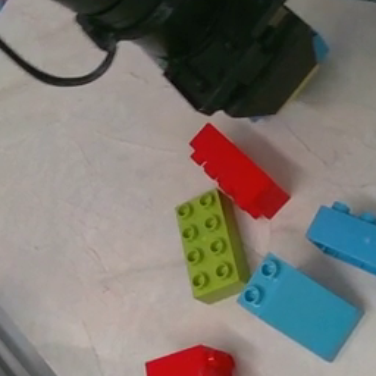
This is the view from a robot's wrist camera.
**Question:** How wide is the green lego located at x=212, y=244 from the gripper's point of view?
Options: 1.2 centimeters | 6.2 centimeters | 2.0 centimeters | 3.5 centimeters
**Answer:** 3.5 centimeters

**Question:** Need to know how long the green lego located at x=212, y=244 is before moving on.
Options: 11.1 centimeters | 6.6 centimeters
**Answer:** 6.6 centimeters

